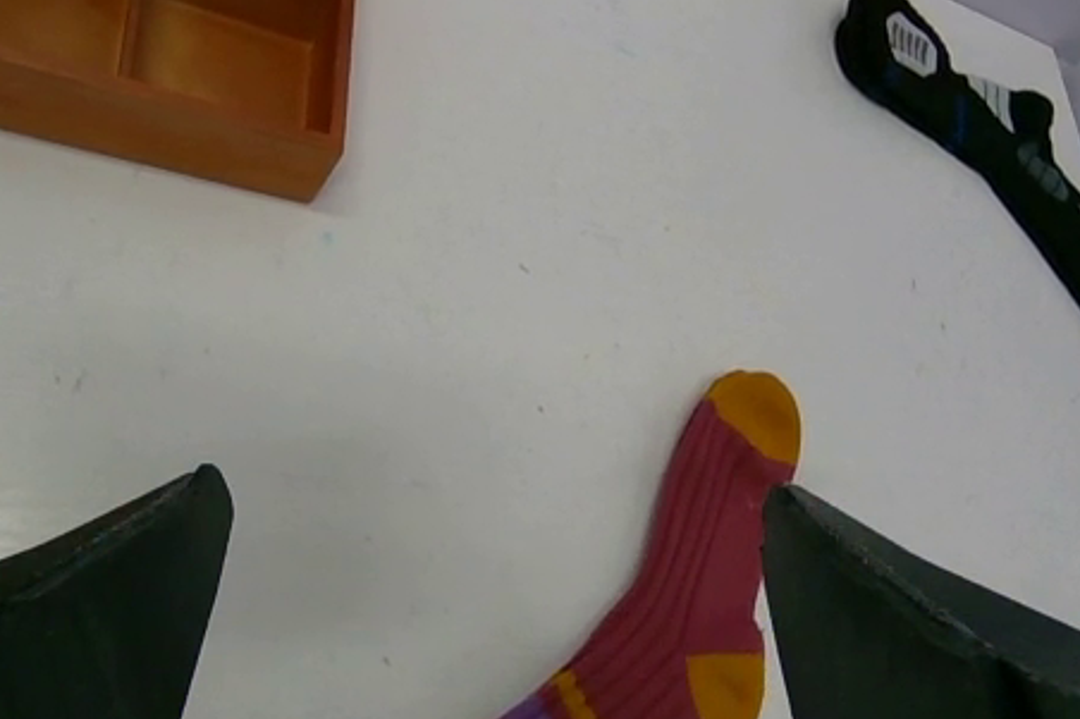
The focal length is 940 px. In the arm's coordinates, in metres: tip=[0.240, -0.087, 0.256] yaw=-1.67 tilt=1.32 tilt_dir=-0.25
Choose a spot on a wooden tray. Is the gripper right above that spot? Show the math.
Wooden tray: pixel (168, 34)
Going straight down, the gripper lands at: (182, 654)
Error right in the image ~ -0.049 m
Error up in the image ~ 0.263 m
Image right, in the arm's axes = (cos(yaw), sin(yaw)) = (cos(-1.67), sin(-1.67)) = (-0.099, -0.995)
Image up, in the arm's axes = (-sin(yaw), cos(yaw)) = (0.995, -0.099)
Move = error right * image right + error up * image up = -0.049 * (-0.099, -0.995) + 0.263 * (0.995, -0.099) = (0.267, 0.023) m
New position = tip + move = (0.240, -0.087) + (0.267, 0.023) = (0.507, -0.064) m
Length of the move = sqrt(0.267**2 + 0.023**2) = 0.268 m
Lined up (within 0.02 m)? 0.268 >= 0.02, so no
